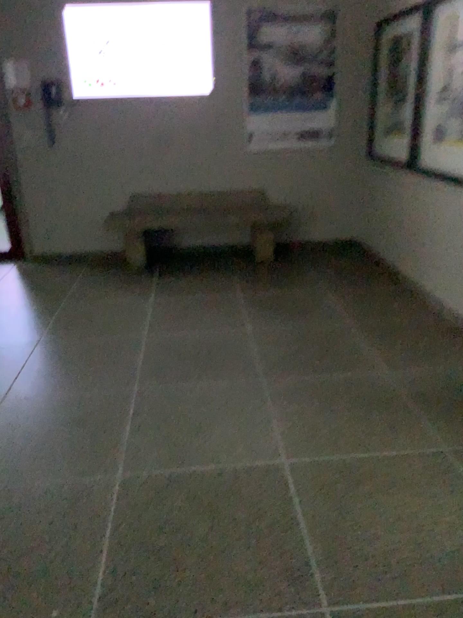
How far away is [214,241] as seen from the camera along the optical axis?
4.75 meters

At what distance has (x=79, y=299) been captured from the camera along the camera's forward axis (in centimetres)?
385

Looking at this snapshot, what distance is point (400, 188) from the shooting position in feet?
13.9

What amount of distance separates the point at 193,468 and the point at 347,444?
661mm

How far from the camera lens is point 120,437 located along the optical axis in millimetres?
2283

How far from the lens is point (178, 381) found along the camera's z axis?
8.89ft

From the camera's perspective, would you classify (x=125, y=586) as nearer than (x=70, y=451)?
Yes

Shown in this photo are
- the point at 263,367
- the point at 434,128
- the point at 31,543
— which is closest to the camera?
the point at 31,543

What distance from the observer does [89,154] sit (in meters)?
4.78

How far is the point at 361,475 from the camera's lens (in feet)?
6.52

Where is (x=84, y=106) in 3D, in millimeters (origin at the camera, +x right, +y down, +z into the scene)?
(-1326, -1777, 4641)

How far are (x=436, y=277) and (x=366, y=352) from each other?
1.06 m

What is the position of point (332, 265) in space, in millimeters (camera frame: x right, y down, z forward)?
(887, -318, 4434)

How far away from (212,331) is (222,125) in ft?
7.79

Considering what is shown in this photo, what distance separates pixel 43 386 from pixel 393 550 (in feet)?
6.16

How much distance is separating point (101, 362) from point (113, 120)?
2.70 metres

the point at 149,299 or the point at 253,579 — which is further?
the point at 149,299

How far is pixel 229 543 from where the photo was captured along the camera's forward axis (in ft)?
5.62

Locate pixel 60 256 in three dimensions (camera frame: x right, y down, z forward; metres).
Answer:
(-1.64, -0.45, 4.93)

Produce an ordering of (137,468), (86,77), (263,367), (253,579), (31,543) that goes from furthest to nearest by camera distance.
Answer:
(86,77)
(263,367)
(137,468)
(31,543)
(253,579)

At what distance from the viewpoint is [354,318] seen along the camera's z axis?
3387 mm

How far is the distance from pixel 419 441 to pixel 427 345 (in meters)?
0.96

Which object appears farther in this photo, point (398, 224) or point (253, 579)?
point (398, 224)
